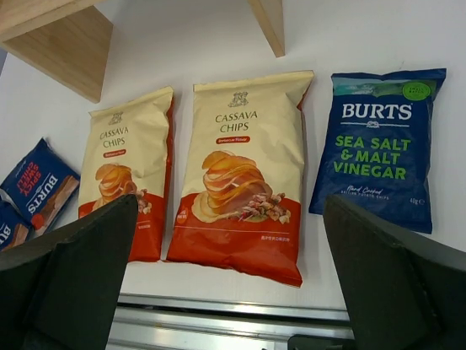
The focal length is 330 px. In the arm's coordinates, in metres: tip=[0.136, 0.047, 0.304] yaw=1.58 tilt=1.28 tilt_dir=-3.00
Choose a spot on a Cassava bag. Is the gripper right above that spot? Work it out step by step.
Cassava bag: pixel (129, 153)
Going straight down, the gripper lands at: (332, 255)
Error right in the image ≈ -0.289 m
Error up in the image ≈ 0.167 m
Image right, in the arm's axes = (cos(yaw), sin(yaw)) = (cos(1.58), sin(1.58)) = (-0.009, 1.000)
Image up, in the arm's axes = (-sin(yaw), cos(yaw)) = (-1.000, -0.009)
Move = error right × image right + error up × image up = -0.289 × (-0.009, 1.000) + 0.167 × (-1.000, -0.009) = (-0.164, -0.291) m
Target = tip + move = (0.136, 0.047) + (-0.164, -0.291) = (-0.028, -0.244) m
Length of the move = √((-0.164)² + (-0.291)²) = 0.334 m
Lined up (within 0.02 m)? 0.334 ≥ 0.02, so no
